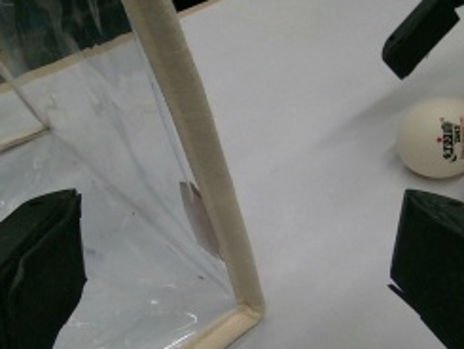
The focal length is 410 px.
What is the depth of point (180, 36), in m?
0.10
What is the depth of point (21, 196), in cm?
26.2
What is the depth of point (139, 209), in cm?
23.4
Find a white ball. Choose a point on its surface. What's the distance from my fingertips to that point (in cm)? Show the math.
Where the fingertips would meet: at (246, 220), depth ≈ 11.2 cm
White ball: at (442, 137), depth ≈ 19.0 cm
Forward = object depth - fingertip depth = 19.0 - 11.2 = 7.8 cm
Right of the fingertips ≈ 9.8 cm
Down from the fingertips ≈ -3.7 cm
Distance = sqrt(forward^2 + right^2 + down^2) = sqrt(7.8^2 + 9.8^2 + (-3.7)^2) = 13.1 cm
